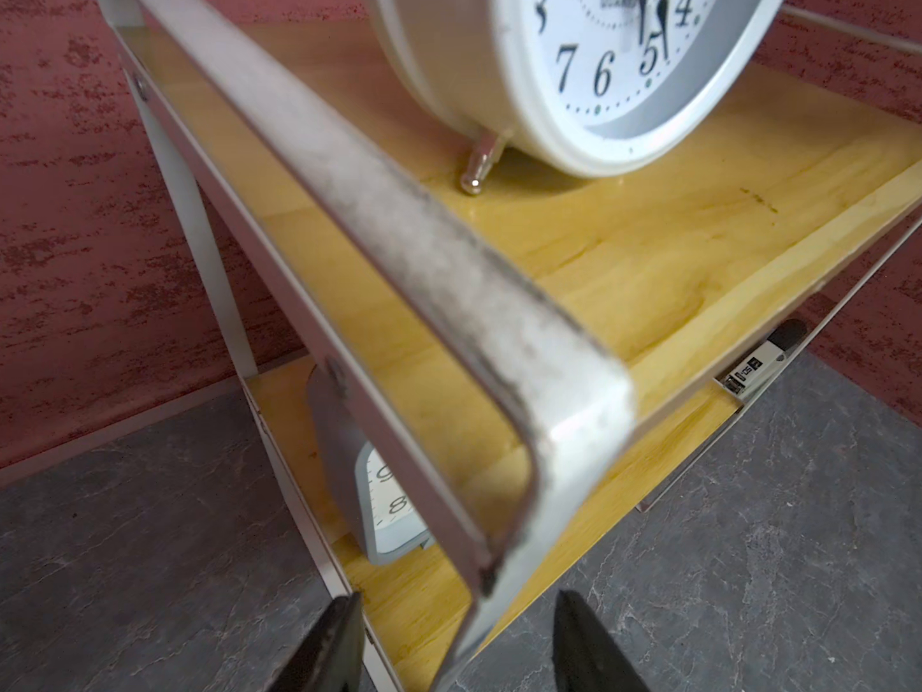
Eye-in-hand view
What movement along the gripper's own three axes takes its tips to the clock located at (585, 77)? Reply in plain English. Estimate: 2.7 centimeters right, 9.9 centimeters up and 4.5 centimeters forward.
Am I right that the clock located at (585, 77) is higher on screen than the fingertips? Yes.
